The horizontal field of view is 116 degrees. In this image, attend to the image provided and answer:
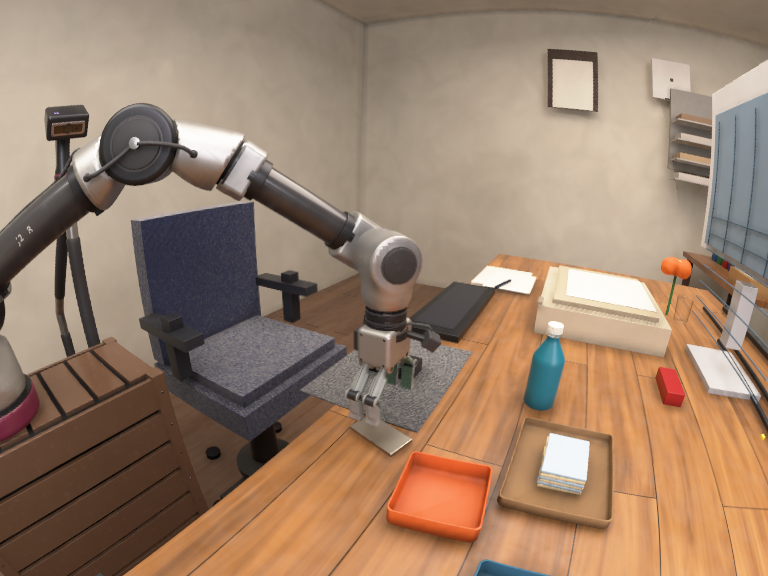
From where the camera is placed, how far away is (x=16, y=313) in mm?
1285

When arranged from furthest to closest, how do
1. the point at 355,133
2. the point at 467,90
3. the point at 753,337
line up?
the point at 355,133 → the point at 467,90 → the point at 753,337

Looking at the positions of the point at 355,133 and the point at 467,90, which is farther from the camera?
the point at 355,133

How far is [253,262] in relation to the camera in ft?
4.808

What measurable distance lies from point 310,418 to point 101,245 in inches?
59.69

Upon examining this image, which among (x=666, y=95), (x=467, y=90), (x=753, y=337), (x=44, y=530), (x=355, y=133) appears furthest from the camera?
(x=355, y=133)

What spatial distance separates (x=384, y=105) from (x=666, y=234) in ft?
9.963

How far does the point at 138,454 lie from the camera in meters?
0.574

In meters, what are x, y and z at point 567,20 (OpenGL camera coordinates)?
(1.664, 2.426, -2.564)

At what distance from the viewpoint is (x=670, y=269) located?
896mm

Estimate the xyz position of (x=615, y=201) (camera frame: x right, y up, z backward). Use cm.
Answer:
(205.0, 76.6, -287.5)

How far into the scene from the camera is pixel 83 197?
1.222 ft

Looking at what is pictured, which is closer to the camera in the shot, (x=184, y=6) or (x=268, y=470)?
(x=268, y=470)

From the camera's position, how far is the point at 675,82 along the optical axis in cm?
218.8

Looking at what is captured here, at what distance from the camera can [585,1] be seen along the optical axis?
2.248m

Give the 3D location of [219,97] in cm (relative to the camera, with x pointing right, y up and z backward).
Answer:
(-113.3, 131.2, -222.1)

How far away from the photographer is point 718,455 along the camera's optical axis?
0.491m

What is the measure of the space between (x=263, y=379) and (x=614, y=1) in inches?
142.75

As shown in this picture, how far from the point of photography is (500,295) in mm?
1390

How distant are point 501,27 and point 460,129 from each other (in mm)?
1121

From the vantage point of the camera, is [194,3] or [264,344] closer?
[264,344]

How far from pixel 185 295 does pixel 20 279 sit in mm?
1155

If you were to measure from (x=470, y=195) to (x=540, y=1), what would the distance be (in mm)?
2002
